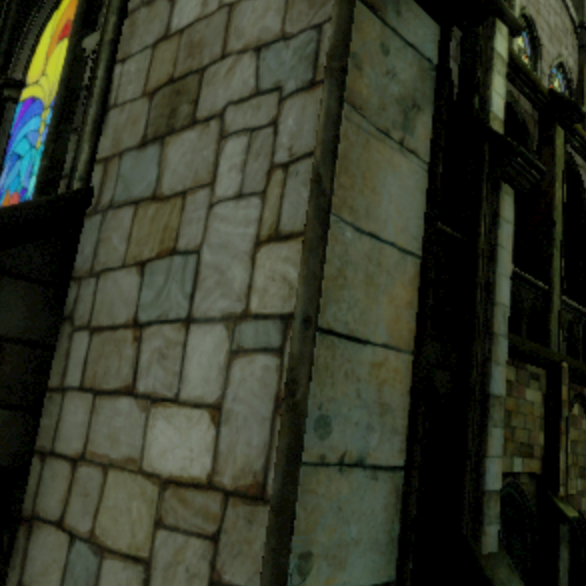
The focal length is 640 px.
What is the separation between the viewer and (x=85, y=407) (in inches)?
169

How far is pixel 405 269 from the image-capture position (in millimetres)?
3455

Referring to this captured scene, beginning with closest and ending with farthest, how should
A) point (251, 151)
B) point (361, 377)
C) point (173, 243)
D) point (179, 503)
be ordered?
point (361, 377) → point (179, 503) → point (251, 151) → point (173, 243)

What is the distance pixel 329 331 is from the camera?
2996mm

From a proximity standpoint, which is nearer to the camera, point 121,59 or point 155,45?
point 155,45

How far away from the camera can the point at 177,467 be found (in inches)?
137

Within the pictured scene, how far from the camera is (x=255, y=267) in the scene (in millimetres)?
3403

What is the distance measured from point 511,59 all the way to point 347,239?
996cm

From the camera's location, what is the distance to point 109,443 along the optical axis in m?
4.00

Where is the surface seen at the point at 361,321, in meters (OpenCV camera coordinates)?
(0.35, 0.14, 3.16)

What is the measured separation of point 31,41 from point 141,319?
4.97 m

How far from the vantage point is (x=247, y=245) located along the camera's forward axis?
3.50 meters

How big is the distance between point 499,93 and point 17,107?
706 cm

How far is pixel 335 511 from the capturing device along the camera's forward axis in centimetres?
294

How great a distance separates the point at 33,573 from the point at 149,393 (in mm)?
1465

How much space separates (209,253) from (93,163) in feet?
6.01

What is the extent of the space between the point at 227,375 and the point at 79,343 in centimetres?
162

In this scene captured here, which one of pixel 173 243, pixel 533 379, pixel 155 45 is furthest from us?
pixel 533 379

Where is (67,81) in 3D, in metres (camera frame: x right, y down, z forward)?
(-1.91, -1.83, 5.81)

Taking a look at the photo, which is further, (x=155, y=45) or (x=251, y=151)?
(x=155, y=45)

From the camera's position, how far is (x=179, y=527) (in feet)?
11.0

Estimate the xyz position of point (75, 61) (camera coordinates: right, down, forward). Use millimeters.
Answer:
(-1863, -2024, 5865)

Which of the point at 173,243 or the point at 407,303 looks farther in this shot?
the point at 173,243
